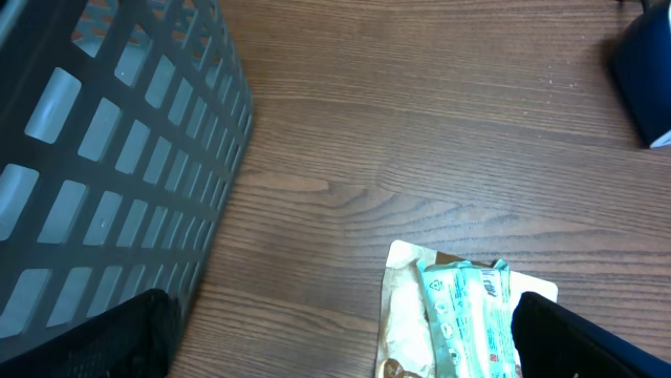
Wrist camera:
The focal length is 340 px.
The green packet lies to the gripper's right.
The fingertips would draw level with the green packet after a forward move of 14.8 cm.
